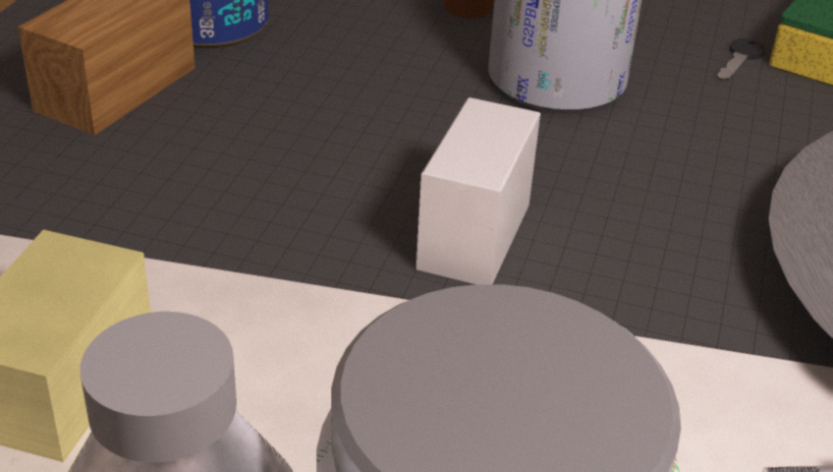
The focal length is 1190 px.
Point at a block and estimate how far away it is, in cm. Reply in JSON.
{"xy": [104, 57], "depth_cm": 56.6}
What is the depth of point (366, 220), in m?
0.533
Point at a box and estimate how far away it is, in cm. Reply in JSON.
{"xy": [476, 191], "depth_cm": 47.2}
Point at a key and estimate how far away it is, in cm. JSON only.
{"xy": [740, 56], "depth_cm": 66.6}
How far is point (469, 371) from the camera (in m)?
0.243
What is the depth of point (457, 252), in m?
0.493
